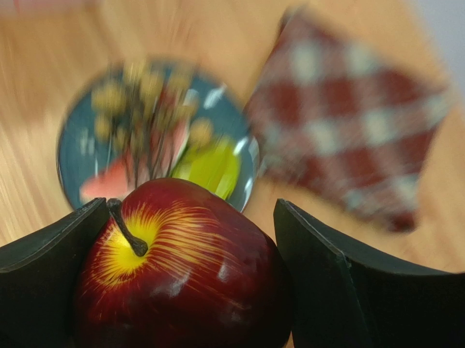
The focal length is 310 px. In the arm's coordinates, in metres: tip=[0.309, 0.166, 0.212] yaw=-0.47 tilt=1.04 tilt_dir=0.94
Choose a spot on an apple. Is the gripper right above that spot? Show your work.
Apple: pixel (181, 275)
Spot straight below the gripper: (188, 208)
Error right in the picture ≈ -0.016 m
Error up in the picture ≈ -0.022 m
Picture right, in the arm's axes = (cos(yaw), sin(yaw)) = (cos(-0.47), sin(-0.47)) = (0.892, -0.453)
Picture up, in the arm's axes = (-sin(yaw), cos(yaw)) = (0.453, 0.892)
Move = error right * picture right + error up * picture up = -0.016 * (0.892, -0.453) + (-0.022) * (0.453, 0.892) = (-0.024, -0.012) m
Target = tip + move = (0.309, 0.166) + (-0.024, -0.012) = (0.285, 0.154) m
Length of the move = sqrt((-0.024)^2 + (-0.012)^2) = 0.027 m
Lined up (within 0.02 m)? 0.027 >= 0.02, so no
